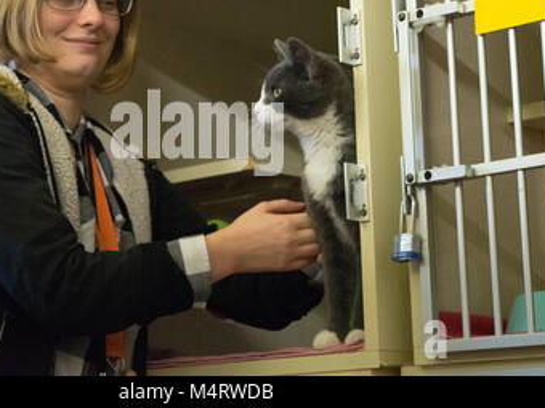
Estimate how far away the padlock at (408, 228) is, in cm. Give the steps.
Edge pixels: (412, 202), (413, 261)
Real size ≈ 6.9 cm
Size in the image = √((413 - 412)² + (261 - 202)²) = 59 px
Focal length ≈ 1040 px
Depth = focal length × real size / size in the image = 1040 × 6.9 / 59 = 121.6 cm
